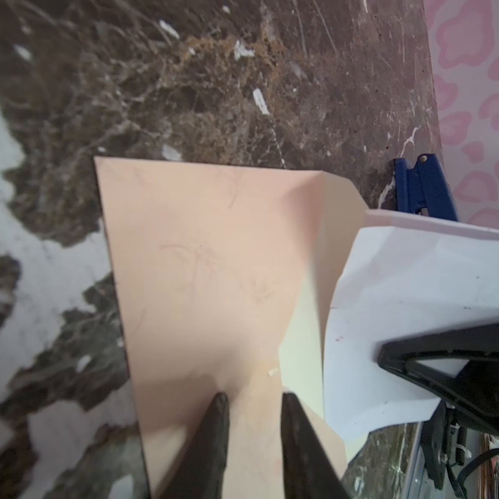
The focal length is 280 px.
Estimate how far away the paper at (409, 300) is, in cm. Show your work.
Physical size: about 10.8 cm
Edges: (324, 408), (470, 225)
Apparent size = sqrt((470 - 324)^2 + (408 - 225)^2) = 234 px
Distance = focal length * physical size / apparent size = 280 * 10.8 / 234 = 12.9 cm
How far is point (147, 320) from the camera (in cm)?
8.1
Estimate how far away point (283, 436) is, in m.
0.085
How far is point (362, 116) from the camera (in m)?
0.214
